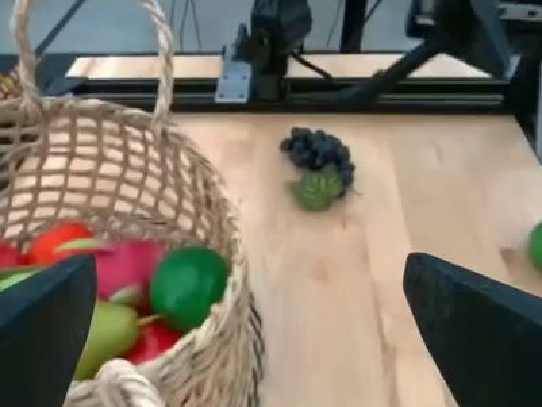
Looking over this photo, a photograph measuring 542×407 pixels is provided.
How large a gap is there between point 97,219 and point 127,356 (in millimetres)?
194

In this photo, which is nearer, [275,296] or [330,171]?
[275,296]

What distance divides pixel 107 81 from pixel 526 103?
0.645 meters

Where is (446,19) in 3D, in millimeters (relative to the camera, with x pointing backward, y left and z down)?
(-343, -129, -137)

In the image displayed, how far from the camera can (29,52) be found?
29.9 cm

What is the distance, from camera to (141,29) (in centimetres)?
274.6

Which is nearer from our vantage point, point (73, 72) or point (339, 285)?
point (339, 285)

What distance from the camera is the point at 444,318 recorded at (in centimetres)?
9.6

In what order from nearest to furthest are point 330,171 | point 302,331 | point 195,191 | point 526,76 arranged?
point 195,191
point 302,331
point 330,171
point 526,76

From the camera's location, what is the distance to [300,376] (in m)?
0.412

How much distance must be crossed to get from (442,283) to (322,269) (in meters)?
0.404

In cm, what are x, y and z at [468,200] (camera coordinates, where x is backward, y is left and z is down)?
(-56.8, -23.7, -0.3)

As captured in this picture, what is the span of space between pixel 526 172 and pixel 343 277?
299 millimetres

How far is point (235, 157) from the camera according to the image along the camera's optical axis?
62.0 cm

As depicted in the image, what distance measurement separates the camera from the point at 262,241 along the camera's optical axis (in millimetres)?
520

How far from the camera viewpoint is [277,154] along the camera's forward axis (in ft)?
2.051

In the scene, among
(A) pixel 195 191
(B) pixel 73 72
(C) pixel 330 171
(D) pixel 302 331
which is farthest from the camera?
(B) pixel 73 72

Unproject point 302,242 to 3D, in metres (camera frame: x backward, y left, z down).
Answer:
(-0.520, -0.034, 0.046)

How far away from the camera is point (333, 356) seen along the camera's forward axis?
42.7cm

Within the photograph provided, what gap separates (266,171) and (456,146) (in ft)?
0.865

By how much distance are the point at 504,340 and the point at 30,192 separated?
45.8 centimetres

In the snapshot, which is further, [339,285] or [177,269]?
[339,285]

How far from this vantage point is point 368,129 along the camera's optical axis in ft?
2.180
